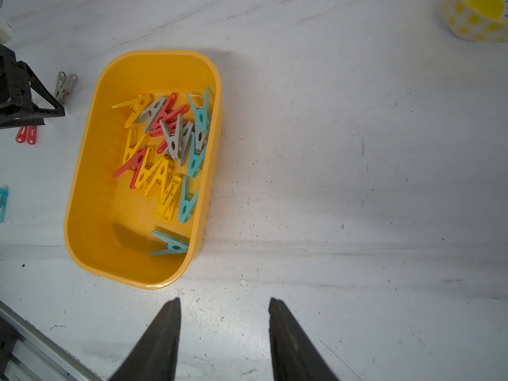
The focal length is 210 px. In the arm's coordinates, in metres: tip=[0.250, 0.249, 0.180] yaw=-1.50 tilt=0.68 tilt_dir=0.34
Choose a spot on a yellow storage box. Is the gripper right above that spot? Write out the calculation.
Yellow storage box: at (102, 230)
Going straight down, the gripper lands at: (257, 263)
Offset right in the picture ≈ -0.208 m
Offset up in the picture ≈ 0.036 m
Picture right, in the arm's axes = (cos(yaw), sin(yaw)) = (cos(-1.50), sin(-1.50)) = (0.071, -0.997)
Picture up, in the arm's axes = (-sin(yaw), cos(yaw)) = (0.997, 0.071)
Move = offset right × picture right + offset up × picture up = -0.208 × (0.071, -0.997) + 0.036 × (0.997, 0.071) = (0.021, 0.210) m
New position = tip + move = (0.250, 0.249) + (0.021, 0.210) = (0.271, 0.459) m
Length of the move = √(0.021² + 0.210²) = 0.211 m
Lined up (within 0.02 m)? 0.211 ≥ 0.02, so no
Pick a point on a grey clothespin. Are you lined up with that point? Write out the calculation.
Grey clothespin: at (63, 85)
Going straight down, the gripper lands at: (257, 263)
Offset right in the picture ≈ -0.321 m
Offset up in the picture ≈ 0.264 m
Picture right, in the arm's axes = (cos(yaw), sin(yaw)) = (cos(-1.50), sin(-1.50)) = (0.071, -0.997)
Picture up, in the arm's axes = (-sin(yaw), cos(yaw)) = (0.997, 0.071)
Move = offset right × picture right + offset up × picture up = -0.321 × (0.071, -0.997) + 0.264 × (0.997, 0.071) = (0.240, 0.339) m
New position = tip + move = (0.250, 0.249) + (0.240, 0.339) = (0.490, 0.588) m
Length of the move = √(0.240² + 0.339²) = 0.415 m
Lined up (within 0.02 m)? 0.415 ≥ 0.02, so no
